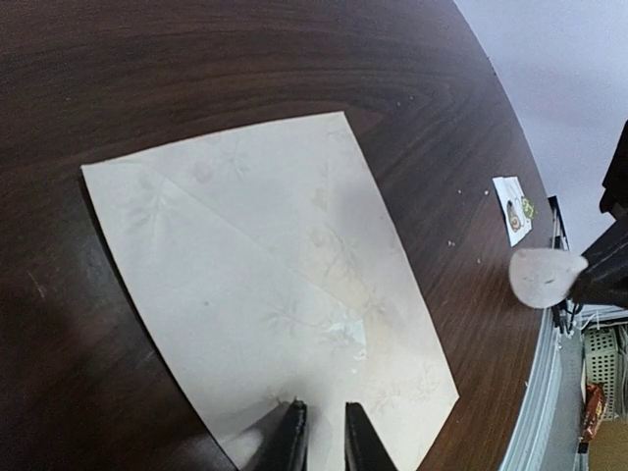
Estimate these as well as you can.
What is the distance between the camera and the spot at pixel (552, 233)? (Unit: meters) The spot at pixel (552, 233) sits about 0.476 meters away.
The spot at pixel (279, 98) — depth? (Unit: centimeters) Somewhere near 12.1 centimeters.
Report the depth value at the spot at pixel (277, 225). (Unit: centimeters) Maybe 10.6 centimeters.
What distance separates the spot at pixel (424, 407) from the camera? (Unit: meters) About 0.140 meters.
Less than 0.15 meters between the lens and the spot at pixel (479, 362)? no
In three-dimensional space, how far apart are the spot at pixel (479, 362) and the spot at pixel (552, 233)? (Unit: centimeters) Looks like 42.5 centimeters.
